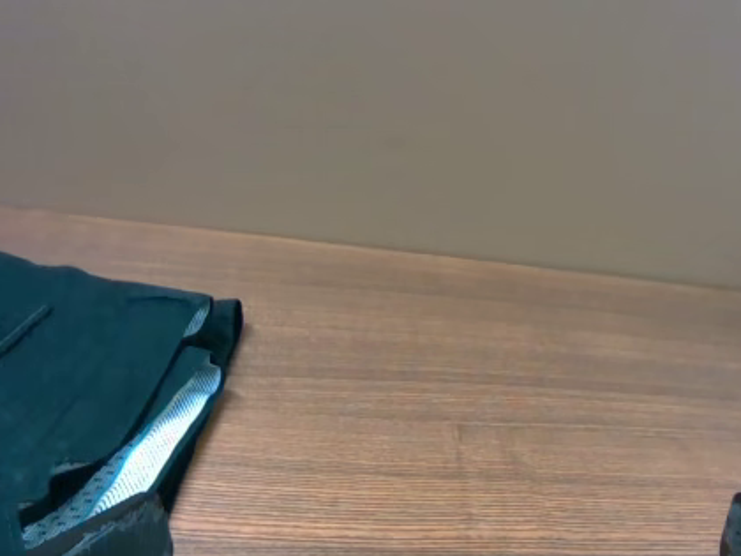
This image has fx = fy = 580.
**10 cm forward along the gripper axis — would that still leave it short of the navy garment at column 32, row 350?**
yes

**How far do I shift left or right to line up with the navy garment at column 32, row 350?**
It's 24.2 cm to the left.

